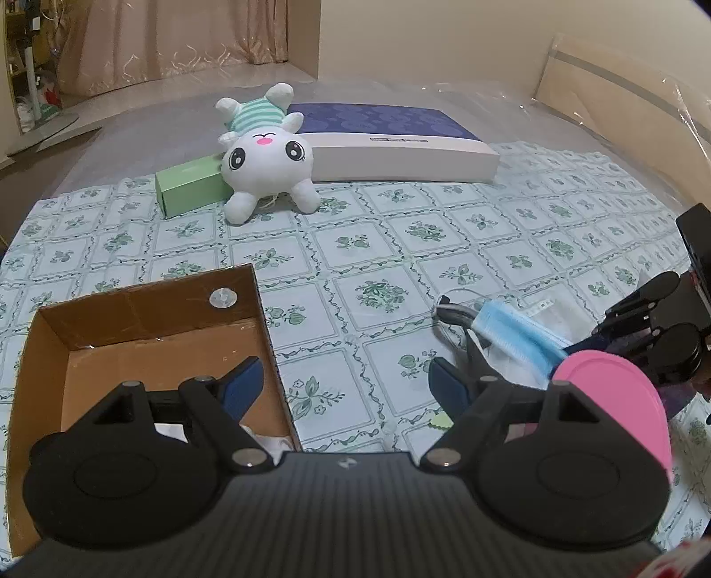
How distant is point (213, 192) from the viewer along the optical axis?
438mm

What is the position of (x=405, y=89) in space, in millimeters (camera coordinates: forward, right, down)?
(1049, 210, -696)

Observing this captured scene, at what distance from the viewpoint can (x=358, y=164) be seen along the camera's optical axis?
0.487 metres

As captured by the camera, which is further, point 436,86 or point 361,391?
point 436,86

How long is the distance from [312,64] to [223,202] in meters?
1.068

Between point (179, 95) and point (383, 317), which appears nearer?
point (383, 317)

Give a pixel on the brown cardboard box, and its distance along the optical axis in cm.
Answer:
(147, 338), 26.8 cm

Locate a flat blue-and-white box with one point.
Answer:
(400, 142)

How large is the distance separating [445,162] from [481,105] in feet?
2.373

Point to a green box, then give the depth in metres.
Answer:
[191, 189], 0.415 metres

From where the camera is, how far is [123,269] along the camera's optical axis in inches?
13.15

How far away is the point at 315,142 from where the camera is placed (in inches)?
18.49

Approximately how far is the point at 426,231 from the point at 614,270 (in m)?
0.326

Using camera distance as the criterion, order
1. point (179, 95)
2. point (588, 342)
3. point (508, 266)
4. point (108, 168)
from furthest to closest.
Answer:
1. point (179, 95)
2. point (108, 168)
3. point (508, 266)
4. point (588, 342)

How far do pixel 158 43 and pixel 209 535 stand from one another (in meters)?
2.105

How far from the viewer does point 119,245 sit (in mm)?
363

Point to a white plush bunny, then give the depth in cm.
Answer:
[267,160], 38.5 cm

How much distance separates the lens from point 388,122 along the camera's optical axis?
0.574 meters

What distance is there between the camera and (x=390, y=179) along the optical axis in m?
0.513

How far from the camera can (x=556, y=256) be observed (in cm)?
41.1

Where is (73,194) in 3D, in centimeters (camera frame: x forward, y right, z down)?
(44.1, -50.7, -16.0)
